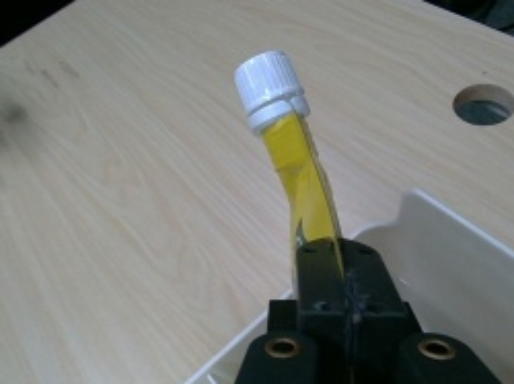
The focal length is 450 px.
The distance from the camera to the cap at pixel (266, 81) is 12 cm.
